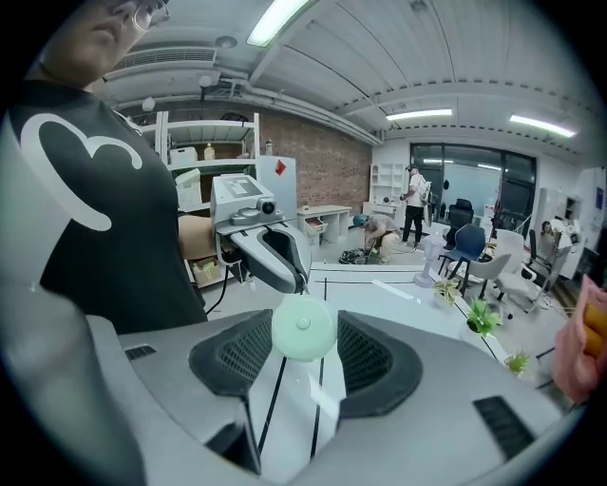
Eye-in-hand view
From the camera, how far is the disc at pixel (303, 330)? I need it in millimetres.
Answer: Around 101 mm.
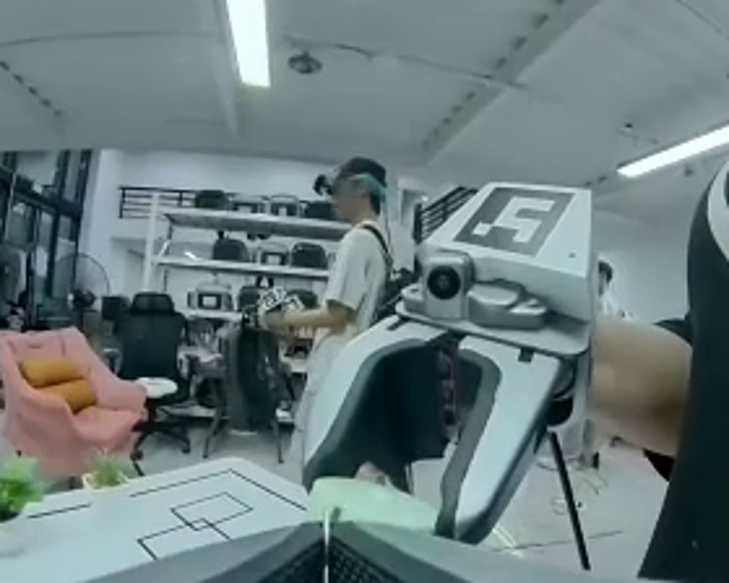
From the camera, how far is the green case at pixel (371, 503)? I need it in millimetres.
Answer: Around 127 mm.
